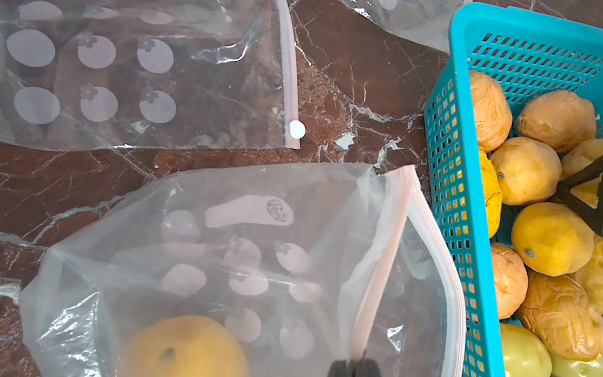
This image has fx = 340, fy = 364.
camera-nearest of the spot at (508, 277) and the spot at (217, 17):
spot at (508, 277)
the spot at (68, 9) z distance from camera (mm):
289
depth to the spot at (360, 66) (mm):
342
direct distance the spot at (42, 207)–the spot at (217, 17) (mm):
191
